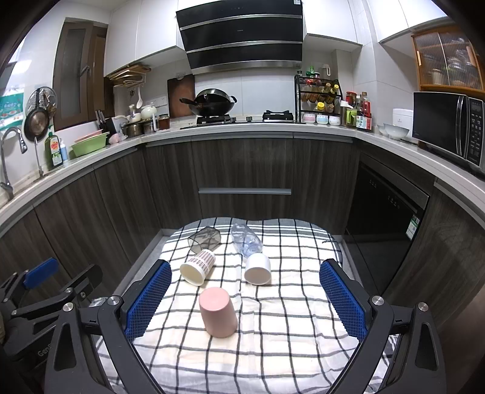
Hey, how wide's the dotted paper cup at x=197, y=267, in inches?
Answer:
2.6 in
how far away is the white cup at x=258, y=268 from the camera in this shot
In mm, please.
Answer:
435 mm
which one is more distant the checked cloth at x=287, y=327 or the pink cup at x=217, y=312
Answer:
the checked cloth
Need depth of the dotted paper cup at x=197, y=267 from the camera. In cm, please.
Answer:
44.0 cm
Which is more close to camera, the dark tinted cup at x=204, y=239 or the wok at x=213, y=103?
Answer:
the dark tinted cup
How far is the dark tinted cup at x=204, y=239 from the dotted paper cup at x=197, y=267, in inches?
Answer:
5.5 in
